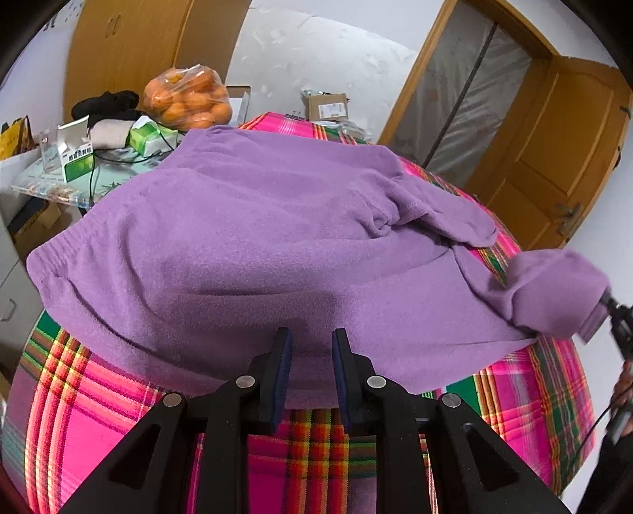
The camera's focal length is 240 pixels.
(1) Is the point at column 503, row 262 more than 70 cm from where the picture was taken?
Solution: no
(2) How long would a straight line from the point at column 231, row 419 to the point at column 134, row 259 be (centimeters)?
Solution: roughly 11.1 cm
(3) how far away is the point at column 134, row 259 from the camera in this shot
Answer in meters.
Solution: roughly 0.114 m
